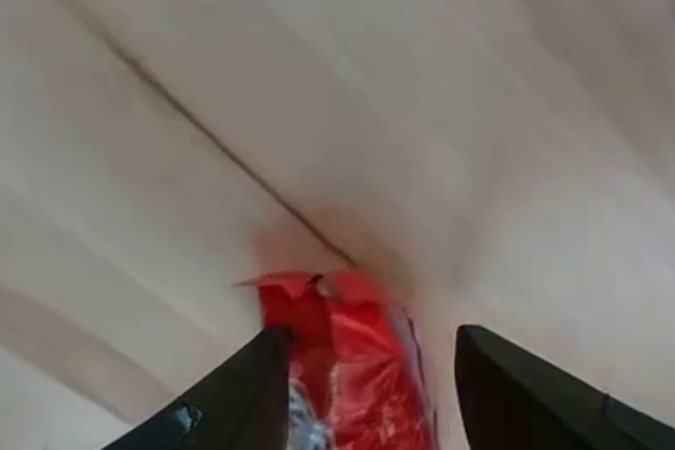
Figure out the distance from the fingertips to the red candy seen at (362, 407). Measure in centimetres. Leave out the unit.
1.1
